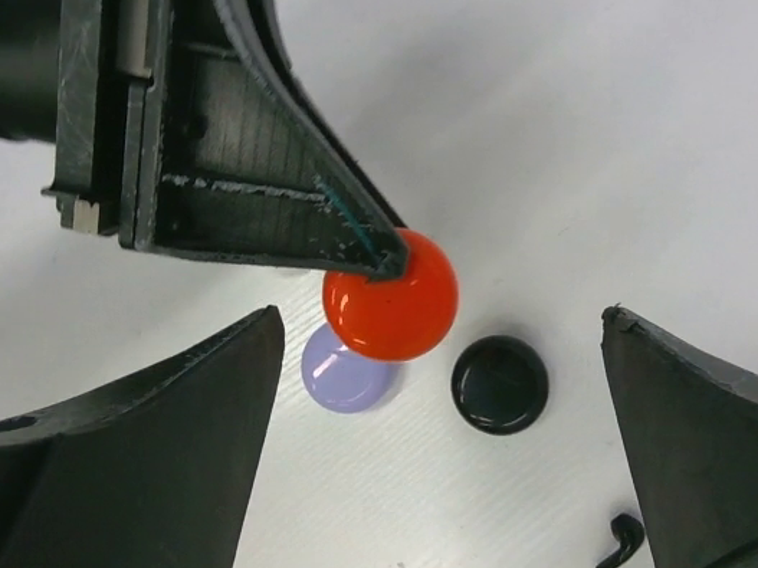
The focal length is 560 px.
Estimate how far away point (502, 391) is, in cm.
27.3
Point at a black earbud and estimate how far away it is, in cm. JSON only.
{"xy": [629, 535], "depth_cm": 26.4}
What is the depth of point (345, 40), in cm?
33.8
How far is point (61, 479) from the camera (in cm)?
6.4
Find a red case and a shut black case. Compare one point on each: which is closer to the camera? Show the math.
Red case: at (389, 298), depth ≈ 19.3 cm
Shut black case: at (499, 386), depth ≈ 27.4 cm
Comparison: 19.3 < 27.4
Answer: red case
